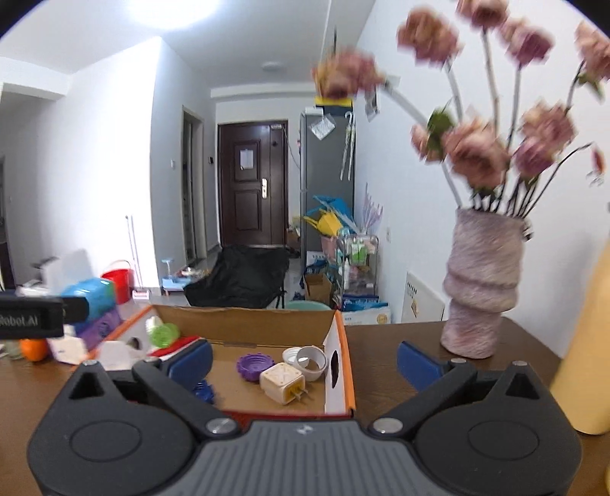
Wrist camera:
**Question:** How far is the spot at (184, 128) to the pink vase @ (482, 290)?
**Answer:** Roughly 3828mm.

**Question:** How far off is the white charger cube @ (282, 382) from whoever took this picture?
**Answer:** Roughly 330mm.

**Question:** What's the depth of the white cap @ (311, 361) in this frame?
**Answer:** Roughly 395mm.

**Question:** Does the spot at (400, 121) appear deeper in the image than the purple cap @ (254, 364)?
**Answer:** Yes.

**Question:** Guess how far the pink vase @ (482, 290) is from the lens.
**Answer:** Roughly 367mm.

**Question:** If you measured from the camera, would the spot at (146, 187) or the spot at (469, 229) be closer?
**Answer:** The spot at (469, 229).

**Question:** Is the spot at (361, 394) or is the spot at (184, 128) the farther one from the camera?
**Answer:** The spot at (184, 128).

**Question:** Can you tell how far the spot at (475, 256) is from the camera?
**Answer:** Roughly 368mm.

